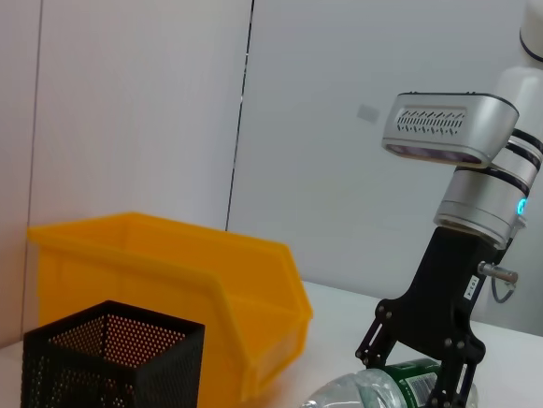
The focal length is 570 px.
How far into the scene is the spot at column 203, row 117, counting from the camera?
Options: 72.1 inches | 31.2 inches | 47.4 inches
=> 31.2 inches
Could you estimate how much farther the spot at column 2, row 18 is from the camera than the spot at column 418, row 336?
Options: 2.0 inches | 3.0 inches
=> 3.0 inches
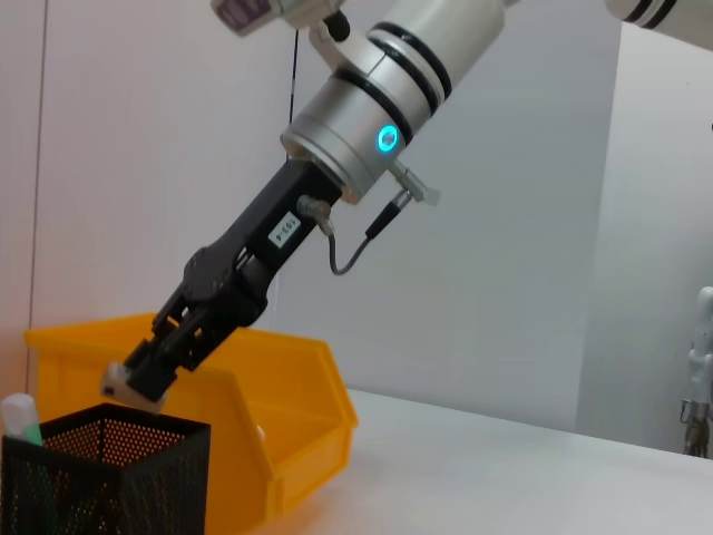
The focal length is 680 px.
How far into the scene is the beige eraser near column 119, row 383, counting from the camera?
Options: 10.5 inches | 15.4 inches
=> 15.4 inches
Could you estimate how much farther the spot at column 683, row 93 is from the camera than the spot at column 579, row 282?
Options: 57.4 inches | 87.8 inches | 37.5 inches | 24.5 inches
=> 57.4 inches
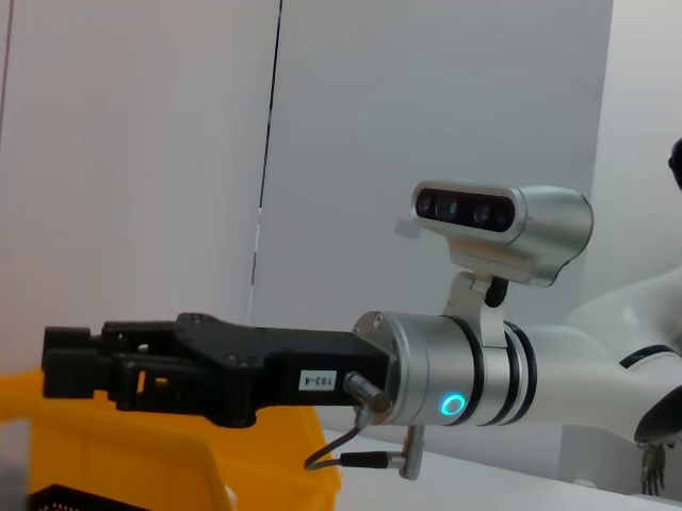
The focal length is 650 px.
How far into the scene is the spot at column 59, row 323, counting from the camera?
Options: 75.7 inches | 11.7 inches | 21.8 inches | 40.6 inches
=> 21.8 inches
